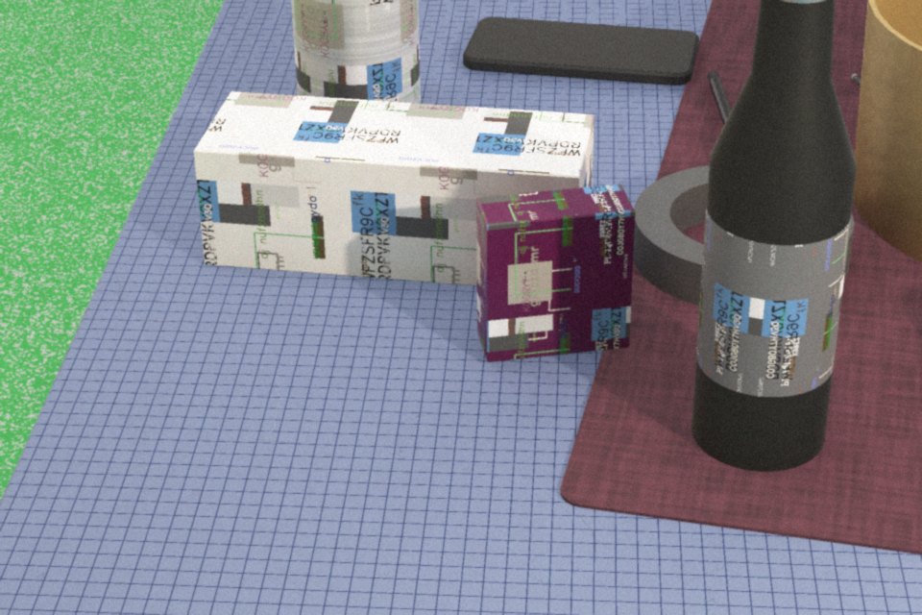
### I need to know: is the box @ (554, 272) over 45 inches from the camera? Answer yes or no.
No.

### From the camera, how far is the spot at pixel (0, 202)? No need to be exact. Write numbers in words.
Ninety-six inches.

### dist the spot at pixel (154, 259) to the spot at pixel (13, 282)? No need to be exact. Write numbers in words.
Fifty-three inches.

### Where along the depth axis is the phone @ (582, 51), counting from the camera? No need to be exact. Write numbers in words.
Forty-six inches.

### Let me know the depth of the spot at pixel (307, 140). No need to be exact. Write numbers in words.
Thirty-seven inches.

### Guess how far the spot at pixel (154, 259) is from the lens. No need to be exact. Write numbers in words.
Thirty-eight inches.

